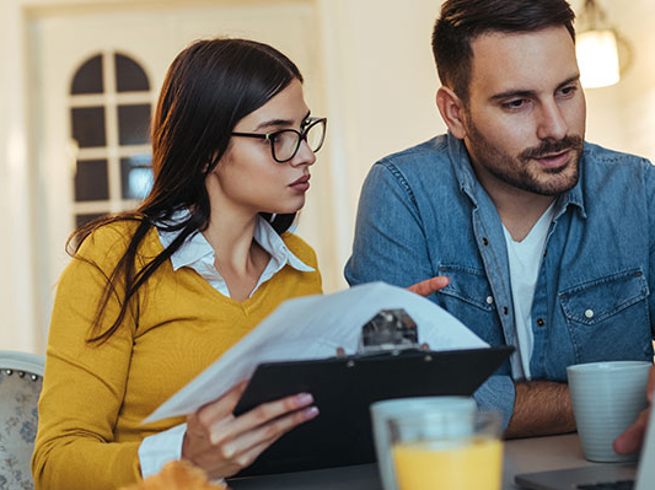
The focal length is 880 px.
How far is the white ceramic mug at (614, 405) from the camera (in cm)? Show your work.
Edges: (609, 361), (609, 463)
Physical span ≈ 10.7 cm
Span in pixels = 463 − 361 = 102 px
Depth = focal length × physical span ÷ span in pixels = 880 × 10.7 ÷ 102 = 92.3 cm
